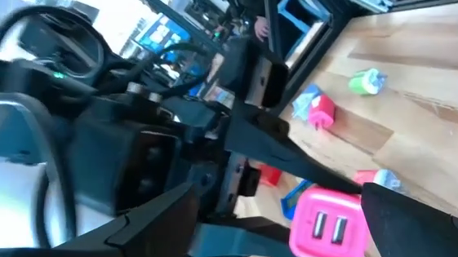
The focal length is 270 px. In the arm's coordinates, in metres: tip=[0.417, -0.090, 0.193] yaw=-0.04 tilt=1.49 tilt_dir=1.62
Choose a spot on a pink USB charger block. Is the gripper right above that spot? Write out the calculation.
Pink USB charger block: pixel (329, 228)
Going straight down, the gripper lands at: (340, 232)
Offset right in the image ≈ -0.003 m
Offset up in the image ≈ 0.004 m
Image right, in the arm's axes = (cos(yaw), sin(yaw)) = (cos(-0.04), sin(-0.04)) = (0.999, -0.040)
Image up, in the arm's axes = (-sin(yaw), cos(yaw)) = (0.040, 0.999)
Move = offset right × image right + offset up × image up = -0.003 × (0.999, -0.040) + 0.004 × (0.040, 0.999) = (-0.003, 0.004) m
New position = tip + move = (0.417, -0.090) + (-0.003, 0.004) = (0.414, -0.086) m
Length of the move = √((-0.003)² + 0.004²) = 0.005 m
Lined up (within 0.02 m)? 0.005 < 0.02, so yes
